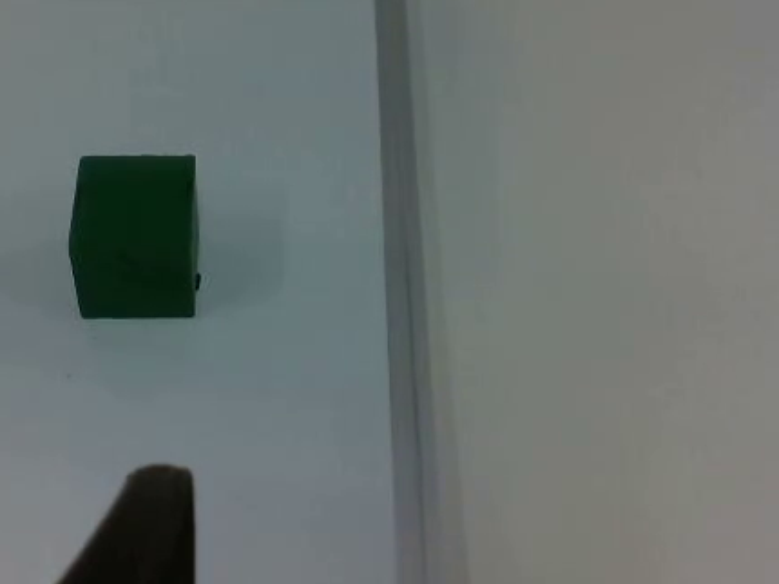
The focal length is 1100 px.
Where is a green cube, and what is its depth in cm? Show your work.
Location: (136, 209)
Edge pixels: (133, 156), (133, 316)
Apparent size = 316 − 156 = 160 px
Physical size ≈ 6.8 cm
Distance from the camera = focal length × physical size ÷ apparent size = 1100 × 6.8 ÷ 160 = 46.8 cm
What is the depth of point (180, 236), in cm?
43.9
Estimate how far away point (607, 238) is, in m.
0.500
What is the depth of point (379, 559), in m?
0.398
